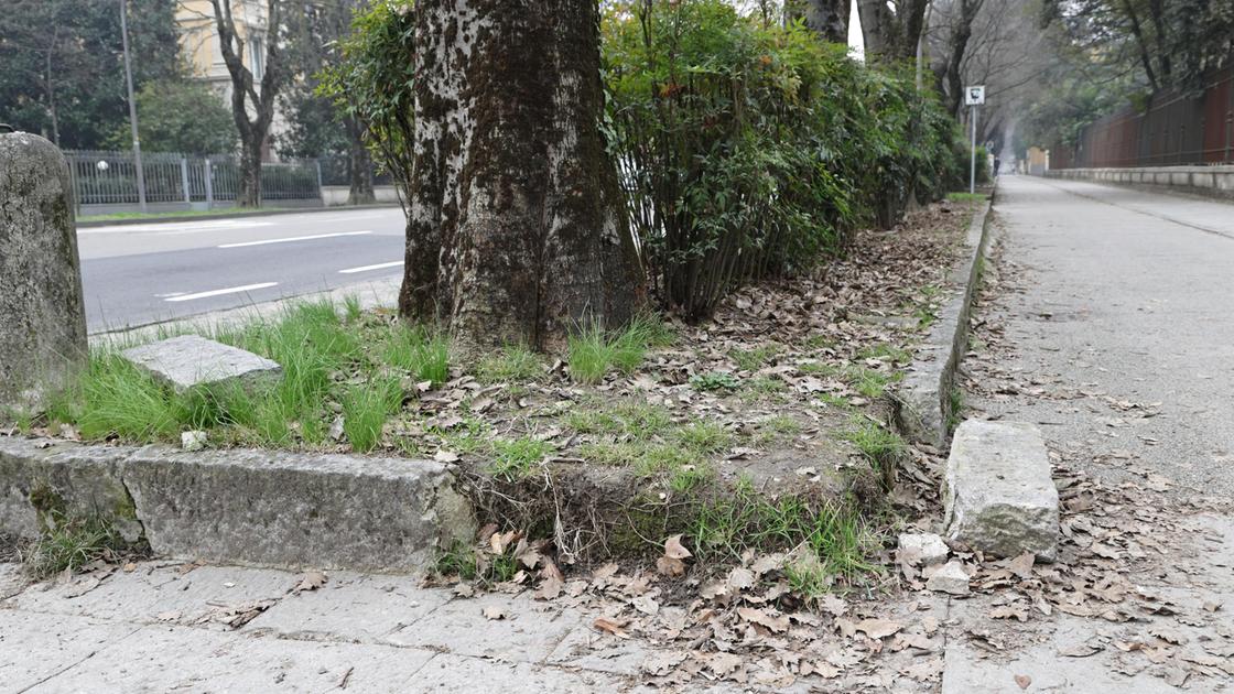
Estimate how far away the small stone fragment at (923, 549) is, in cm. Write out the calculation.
Edges: (897, 550), (949, 548)
Physical size ≈ 17.0 cm
Size in pixels = √((949 − 897)² + (550 − 548)²) = 52 px
Focal length ≈ 980 px
Distance = focal length × physical size / size in pixels = 980 × 17.0 / 52 = 320.4 cm
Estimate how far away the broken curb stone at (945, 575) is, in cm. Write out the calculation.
Edges: (926, 581), (969, 581)
Physical size ≈ 13.5 cm
Size in pixels = 969 − 926 = 43 px
Distance = focal length × physical size / size in pixels = 980 × 13.5 / 43 = 307.7 cm
